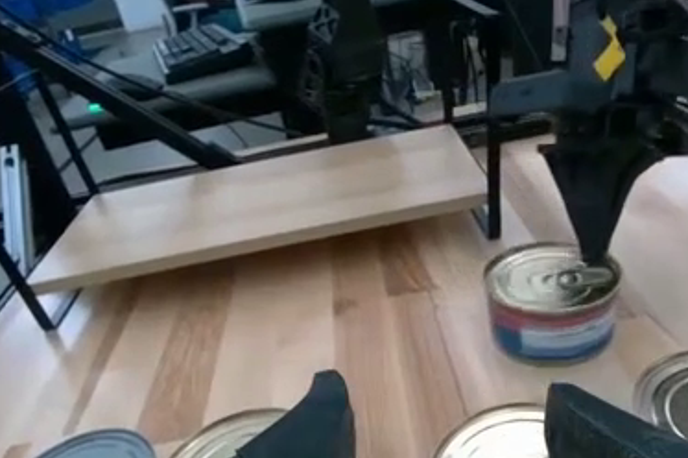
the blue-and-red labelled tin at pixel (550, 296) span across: 7.6 cm.
